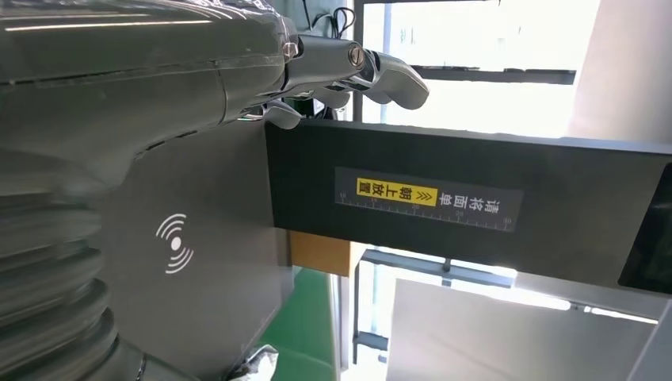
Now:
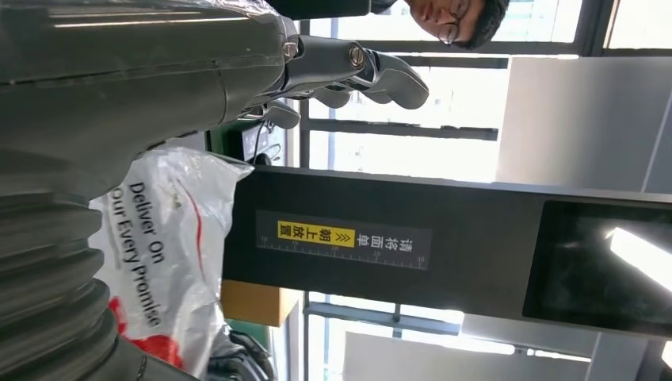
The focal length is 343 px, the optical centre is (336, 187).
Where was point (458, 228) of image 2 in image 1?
[554, 191]
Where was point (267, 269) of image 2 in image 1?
[344, 224]
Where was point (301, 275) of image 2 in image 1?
[380, 231]
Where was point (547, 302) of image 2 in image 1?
[650, 272]
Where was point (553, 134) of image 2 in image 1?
[646, 76]
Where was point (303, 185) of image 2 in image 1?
[382, 142]
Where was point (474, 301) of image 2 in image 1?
[564, 267]
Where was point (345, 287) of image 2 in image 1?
[424, 246]
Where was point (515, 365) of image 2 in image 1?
[571, 322]
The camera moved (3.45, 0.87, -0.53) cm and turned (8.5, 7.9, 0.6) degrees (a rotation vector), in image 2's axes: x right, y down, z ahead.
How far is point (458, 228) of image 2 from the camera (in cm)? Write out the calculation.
Match in image 1: (554, 191)
Lens distortion: small
Corrected for the turn = (554, 191) rotated by (-8.5, -7.9, -0.6) degrees = (495, 238)
Parallax in x = 495 - 458 = 37 px
Pixels from centre = 495 - 336 = 159 px
Depth = (focal length × move right - pixels from centre × move ahead) / parallax = (343 × 3.45 - 159 × (-0.53)) / 37 = (1183.35 - (-84.27)) / 37 = 1267.62 / 37 = 34.3 cm
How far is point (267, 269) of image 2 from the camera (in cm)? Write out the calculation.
Match in image 1: (344, 224)
Lens distortion: small
Corrected for the turn = (344, 224) rotated by (-8.5, -7.9, -0.6) degrees = (297, 277)
Parallax in x = 297 - 267 = 30 px
Pixels from centre = 297 - 336 = -39 px
Depth = (focal length × move right - pixels from centre × move ahead) / parallax = (343 × 3.45 - (-39) × (-0.53)) / 30 = (1183.35 - 20.67) / 30 = 1162.68 / 30 = 38.8 cm
